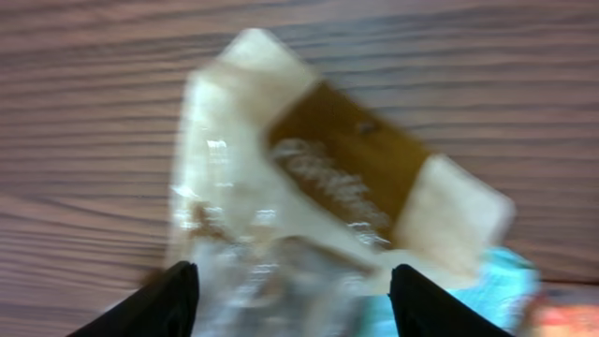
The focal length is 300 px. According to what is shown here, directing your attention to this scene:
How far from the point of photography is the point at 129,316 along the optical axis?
60 mm

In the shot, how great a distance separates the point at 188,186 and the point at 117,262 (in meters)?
0.070

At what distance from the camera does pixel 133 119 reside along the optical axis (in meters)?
0.164

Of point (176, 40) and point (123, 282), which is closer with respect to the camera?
point (176, 40)

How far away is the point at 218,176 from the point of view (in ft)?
0.518

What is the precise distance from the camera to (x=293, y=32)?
153 millimetres

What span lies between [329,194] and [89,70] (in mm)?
144

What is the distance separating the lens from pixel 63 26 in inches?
6.14

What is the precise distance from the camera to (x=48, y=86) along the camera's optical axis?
0.162 metres

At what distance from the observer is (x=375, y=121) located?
6.25 inches

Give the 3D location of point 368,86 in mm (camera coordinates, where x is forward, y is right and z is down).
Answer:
(156, 37, -41)

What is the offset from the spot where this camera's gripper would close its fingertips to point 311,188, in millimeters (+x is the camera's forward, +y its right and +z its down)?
(67, 8, -23)

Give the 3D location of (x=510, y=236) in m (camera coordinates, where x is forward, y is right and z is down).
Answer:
(0.169, 0.120, 0.039)

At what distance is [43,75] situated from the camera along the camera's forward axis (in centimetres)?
16.1

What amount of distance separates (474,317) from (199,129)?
0.139 meters

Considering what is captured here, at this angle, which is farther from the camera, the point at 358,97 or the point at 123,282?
the point at 123,282

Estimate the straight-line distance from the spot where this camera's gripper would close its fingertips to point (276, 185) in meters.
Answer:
0.070

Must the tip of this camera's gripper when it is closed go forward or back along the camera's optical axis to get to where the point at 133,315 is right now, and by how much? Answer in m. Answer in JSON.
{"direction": "back", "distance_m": 0.034}

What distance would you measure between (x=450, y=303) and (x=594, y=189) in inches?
6.29

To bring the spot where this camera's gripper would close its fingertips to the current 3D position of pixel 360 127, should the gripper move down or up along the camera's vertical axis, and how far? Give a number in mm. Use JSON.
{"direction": "up", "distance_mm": 55}

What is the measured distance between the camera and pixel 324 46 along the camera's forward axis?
15.3cm

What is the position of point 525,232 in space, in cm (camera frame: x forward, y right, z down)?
(16.9, 12.8, 3.7)

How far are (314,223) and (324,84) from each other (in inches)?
2.86

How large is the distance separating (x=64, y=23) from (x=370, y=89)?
162mm
